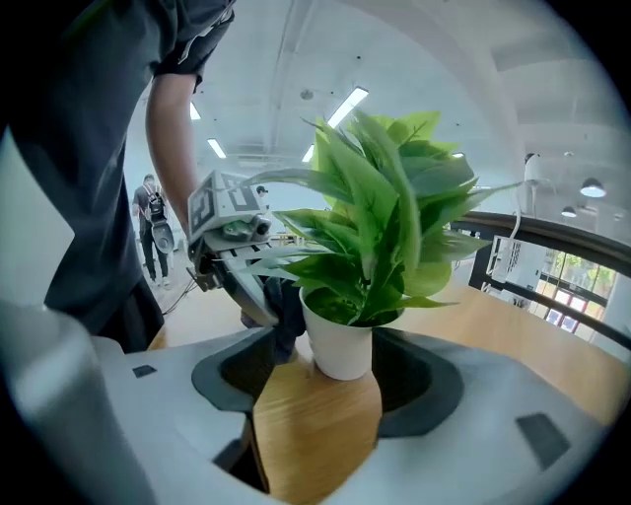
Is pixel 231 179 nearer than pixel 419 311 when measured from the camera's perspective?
Yes

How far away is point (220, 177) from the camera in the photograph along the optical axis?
0.142 meters

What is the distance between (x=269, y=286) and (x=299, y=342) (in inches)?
5.21

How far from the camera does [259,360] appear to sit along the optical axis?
0.081 m

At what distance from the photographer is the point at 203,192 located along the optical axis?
143mm

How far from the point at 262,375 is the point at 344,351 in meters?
0.079

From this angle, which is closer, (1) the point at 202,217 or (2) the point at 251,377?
(2) the point at 251,377

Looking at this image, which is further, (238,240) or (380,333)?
(238,240)

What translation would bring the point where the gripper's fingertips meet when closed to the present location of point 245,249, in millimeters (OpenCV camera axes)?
(-83, -59, 69)

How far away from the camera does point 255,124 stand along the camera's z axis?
292.6 cm

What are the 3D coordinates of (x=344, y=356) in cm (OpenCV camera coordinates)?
(2.7, 10.3, 13.1)

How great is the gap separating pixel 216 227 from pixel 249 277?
0.228 feet

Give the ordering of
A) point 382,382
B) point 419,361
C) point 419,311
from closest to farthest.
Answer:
1. point 419,361
2. point 382,382
3. point 419,311

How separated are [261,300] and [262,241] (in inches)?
3.79

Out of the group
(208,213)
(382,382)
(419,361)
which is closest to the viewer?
(419,361)

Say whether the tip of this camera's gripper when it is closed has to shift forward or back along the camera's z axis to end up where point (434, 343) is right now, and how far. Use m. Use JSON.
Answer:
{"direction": "back", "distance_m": 0.046}

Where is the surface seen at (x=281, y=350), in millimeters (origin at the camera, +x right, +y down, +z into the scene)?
(-44, 118, 161)

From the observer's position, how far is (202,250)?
14.3 centimetres

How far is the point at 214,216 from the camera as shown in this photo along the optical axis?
13.2cm

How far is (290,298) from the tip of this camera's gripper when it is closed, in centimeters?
5.2

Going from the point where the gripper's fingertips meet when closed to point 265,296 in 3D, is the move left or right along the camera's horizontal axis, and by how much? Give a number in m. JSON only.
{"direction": "left", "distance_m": 0.048}

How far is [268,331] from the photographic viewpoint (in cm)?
9.6

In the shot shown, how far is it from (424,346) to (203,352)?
113 mm

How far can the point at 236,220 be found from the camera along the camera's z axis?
0.164 m

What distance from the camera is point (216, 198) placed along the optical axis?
0.133m

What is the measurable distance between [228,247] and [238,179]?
90 millimetres

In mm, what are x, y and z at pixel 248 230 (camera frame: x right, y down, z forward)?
(-89, -30, 180)
